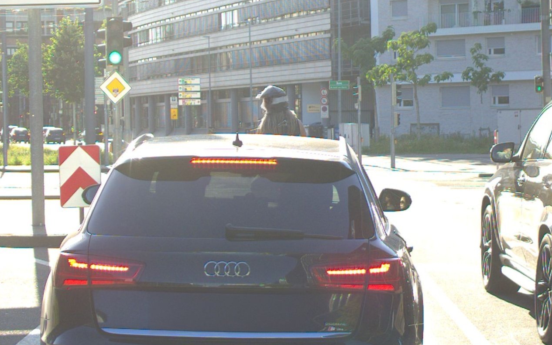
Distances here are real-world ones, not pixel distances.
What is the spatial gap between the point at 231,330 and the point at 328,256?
1.75 ft

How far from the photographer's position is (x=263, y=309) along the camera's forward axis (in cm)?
655

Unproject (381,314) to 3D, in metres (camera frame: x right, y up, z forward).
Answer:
(0.46, -0.62, 6.58)

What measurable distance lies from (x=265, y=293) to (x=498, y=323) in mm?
5146

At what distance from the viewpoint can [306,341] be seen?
6.58m

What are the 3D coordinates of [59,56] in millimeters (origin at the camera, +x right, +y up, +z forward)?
(-10643, 5683, 73703)

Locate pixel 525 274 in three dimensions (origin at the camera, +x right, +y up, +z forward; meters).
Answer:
(2.02, -0.82, 12.09)

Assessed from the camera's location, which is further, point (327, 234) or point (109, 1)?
point (109, 1)

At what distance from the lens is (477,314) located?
1180 cm

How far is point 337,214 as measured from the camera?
6.81 meters

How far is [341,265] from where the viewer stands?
6.66 m

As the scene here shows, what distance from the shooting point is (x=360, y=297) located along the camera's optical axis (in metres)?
6.58

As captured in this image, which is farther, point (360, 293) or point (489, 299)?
point (489, 299)

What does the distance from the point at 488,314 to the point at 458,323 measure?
2.26ft

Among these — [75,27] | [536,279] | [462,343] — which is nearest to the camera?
[462,343]

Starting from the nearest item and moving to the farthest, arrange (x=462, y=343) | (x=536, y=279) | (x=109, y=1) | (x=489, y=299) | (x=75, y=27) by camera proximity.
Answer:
(x=462, y=343) → (x=536, y=279) → (x=489, y=299) → (x=109, y=1) → (x=75, y=27)

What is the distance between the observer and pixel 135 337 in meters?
6.60

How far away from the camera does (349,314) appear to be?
655 centimetres

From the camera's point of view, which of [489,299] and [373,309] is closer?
[373,309]

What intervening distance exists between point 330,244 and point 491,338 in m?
4.18

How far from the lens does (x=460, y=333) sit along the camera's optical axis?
10.7 metres

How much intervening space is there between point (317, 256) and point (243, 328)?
46 centimetres

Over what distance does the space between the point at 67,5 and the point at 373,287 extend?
13.4 m
